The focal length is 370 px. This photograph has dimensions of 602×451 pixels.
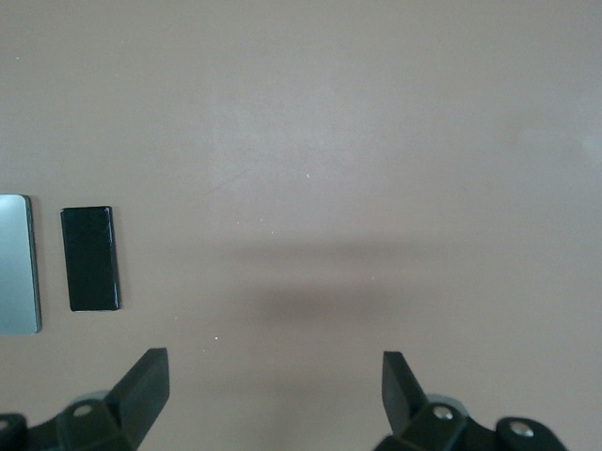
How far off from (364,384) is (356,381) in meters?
0.013

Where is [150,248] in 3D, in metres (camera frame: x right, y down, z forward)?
(-0.228, 0.032, 0.542)

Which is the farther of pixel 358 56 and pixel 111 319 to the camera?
pixel 111 319

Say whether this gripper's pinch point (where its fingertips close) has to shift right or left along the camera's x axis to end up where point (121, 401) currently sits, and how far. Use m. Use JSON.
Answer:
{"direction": "left", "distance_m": 0.046}

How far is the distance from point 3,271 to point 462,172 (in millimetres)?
694

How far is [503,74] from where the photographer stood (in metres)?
0.515

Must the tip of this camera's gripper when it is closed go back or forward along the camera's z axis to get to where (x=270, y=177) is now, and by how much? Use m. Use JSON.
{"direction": "forward", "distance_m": 0.367}

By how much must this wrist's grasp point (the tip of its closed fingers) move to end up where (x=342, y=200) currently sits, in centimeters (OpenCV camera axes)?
(6.9, -9.8, 37.1)

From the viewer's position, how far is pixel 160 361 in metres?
0.141

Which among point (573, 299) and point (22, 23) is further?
point (573, 299)

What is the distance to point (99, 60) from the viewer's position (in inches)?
20.08

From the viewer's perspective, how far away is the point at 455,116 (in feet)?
1.711

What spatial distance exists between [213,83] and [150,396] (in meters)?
0.471

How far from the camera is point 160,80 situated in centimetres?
51.4

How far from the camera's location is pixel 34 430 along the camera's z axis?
0.344 ft

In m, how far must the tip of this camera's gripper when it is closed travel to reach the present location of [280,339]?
0.411

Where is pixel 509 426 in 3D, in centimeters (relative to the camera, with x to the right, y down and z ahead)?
(5.6, 5.4, 9.8)

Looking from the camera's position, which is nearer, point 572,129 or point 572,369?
point 572,129

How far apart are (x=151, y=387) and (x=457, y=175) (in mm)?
506

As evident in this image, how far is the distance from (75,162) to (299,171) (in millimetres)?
327

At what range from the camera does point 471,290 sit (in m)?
0.551

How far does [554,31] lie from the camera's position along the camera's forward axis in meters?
0.508

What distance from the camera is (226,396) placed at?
56.8 centimetres

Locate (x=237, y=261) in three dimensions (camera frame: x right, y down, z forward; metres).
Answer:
(-0.098, 0.052, 0.544)

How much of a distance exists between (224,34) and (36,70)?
0.272 m
